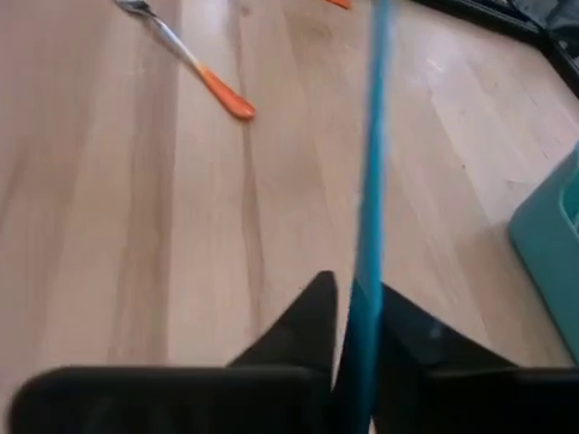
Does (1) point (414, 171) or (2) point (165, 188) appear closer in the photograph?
(2) point (165, 188)

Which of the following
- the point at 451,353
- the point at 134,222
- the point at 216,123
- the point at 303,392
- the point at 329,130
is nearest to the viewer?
the point at 303,392

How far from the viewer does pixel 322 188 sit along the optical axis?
0.846 ft

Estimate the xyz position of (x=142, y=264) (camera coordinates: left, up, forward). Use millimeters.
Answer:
(69, -23, 188)

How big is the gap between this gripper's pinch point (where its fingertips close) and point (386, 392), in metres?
0.038

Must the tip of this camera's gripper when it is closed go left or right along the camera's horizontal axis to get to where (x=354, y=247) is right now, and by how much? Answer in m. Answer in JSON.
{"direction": "right", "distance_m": 0.024}

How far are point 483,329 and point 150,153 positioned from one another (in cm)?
22.4

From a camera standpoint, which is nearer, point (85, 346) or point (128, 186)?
point (85, 346)

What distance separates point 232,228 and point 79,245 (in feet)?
0.241

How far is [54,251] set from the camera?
17.8 centimetres

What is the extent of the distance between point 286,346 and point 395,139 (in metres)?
0.282

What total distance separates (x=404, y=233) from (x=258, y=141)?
0.115m

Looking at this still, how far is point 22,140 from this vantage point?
0.205 metres

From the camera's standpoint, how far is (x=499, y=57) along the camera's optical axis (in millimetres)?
507

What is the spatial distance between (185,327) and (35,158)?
11.6cm

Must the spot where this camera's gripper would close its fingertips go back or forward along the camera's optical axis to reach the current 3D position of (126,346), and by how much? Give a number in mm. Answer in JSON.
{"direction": "forward", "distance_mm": 57}

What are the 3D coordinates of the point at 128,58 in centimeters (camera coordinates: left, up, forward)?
(10.8, 10.6, 26.8)

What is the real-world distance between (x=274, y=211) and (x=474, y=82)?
0.334 m

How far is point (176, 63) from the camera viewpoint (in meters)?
0.282

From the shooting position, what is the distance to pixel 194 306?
184 millimetres

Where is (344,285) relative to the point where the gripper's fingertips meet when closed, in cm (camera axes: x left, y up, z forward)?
(-1.6, -1.9, 11.2)

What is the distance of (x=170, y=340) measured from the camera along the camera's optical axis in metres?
0.172

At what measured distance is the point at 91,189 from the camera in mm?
202

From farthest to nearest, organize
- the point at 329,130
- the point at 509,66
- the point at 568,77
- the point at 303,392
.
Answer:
the point at 568,77, the point at 509,66, the point at 329,130, the point at 303,392

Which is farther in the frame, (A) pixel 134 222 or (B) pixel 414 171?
(B) pixel 414 171

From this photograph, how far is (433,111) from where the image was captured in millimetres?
367

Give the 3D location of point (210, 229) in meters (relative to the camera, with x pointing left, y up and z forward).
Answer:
(0.042, -0.007, 0.212)
